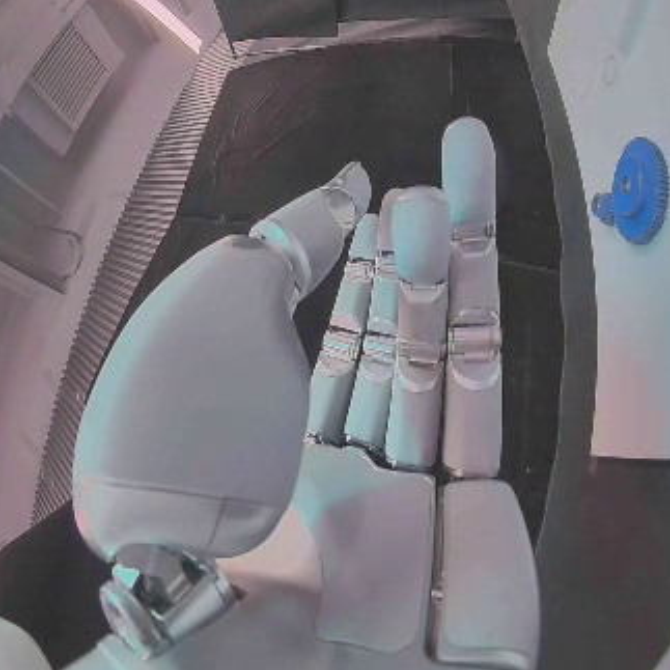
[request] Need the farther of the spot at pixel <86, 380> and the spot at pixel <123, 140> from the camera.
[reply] The spot at pixel <123, 140>
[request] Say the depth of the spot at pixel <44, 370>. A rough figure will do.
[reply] Roughly 938 mm
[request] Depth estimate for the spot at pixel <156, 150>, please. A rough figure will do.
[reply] Roughly 1124 mm
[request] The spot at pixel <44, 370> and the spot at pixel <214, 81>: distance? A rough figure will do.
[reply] Roughly 1539 mm
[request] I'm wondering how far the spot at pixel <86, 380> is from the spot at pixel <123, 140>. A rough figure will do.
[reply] Roughly 1135 mm
